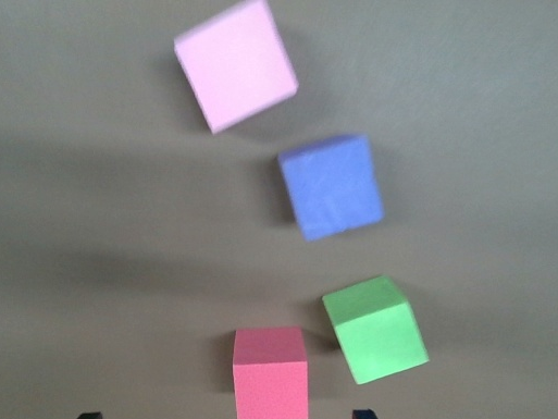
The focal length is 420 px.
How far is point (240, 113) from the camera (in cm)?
27.4
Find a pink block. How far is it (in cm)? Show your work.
Pixel: (234, 59)
Edge pixels: (192, 84), (282, 43)
Span in the image = √((282 - 192)² + (84 - 43)²) = 99 px
Real span ≈ 6.2 cm
Depth = focal length × real span / span in the image = 420 × 6.2 / 99 = 26.3 cm
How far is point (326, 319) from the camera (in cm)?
38.9
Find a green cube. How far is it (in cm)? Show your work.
Pixel: (371, 315)
Edge pixels: (359, 283), (392, 374)
Span in the image = √((392 - 359)² + (374 - 283)²) = 97 px
Real span ≈ 8.0 cm
Depth = focal length × real span / span in the image = 420 × 8.0 / 97 = 34.6 cm
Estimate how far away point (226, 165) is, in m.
0.343
